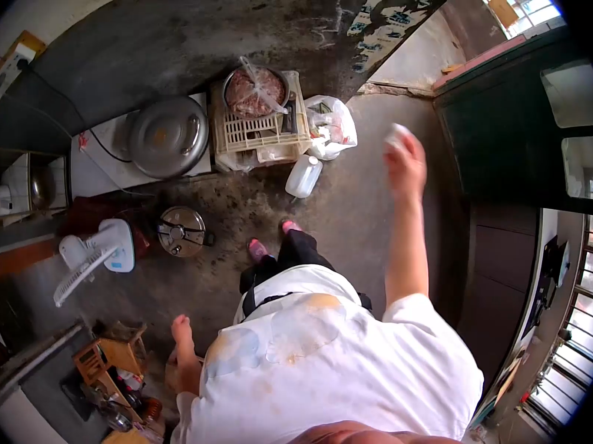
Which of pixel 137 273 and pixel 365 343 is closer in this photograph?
pixel 365 343

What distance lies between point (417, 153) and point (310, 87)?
76.1 centimetres

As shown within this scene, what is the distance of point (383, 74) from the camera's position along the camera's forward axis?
1.21 m

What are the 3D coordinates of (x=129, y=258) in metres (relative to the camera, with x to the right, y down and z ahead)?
(-0.820, 0.182, 0.886)

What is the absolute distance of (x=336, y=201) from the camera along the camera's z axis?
133.7 cm

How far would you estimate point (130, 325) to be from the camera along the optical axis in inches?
46.54

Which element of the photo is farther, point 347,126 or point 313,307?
point 347,126

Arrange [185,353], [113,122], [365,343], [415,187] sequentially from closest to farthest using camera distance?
[365,343] < [415,187] < [185,353] < [113,122]

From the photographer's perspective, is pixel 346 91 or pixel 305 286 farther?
pixel 346 91

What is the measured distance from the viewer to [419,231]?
1.277 ft

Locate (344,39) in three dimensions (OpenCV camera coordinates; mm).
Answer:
(171, -602, 558)

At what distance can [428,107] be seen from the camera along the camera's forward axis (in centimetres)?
131.1

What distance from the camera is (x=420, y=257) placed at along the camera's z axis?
1.262ft

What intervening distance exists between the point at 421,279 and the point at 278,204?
0.98m

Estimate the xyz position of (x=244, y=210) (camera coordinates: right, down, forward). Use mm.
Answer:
(-302, -69, 1288)

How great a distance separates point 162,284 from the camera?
1219 millimetres

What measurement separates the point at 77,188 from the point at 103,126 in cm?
30.5

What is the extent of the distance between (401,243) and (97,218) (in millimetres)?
1261

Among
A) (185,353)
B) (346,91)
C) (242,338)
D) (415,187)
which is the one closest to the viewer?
(242,338)

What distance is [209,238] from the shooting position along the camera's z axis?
106.9cm

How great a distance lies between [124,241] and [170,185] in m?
0.39

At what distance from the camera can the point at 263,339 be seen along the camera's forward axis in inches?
10.71

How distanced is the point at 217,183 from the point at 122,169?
57.3cm
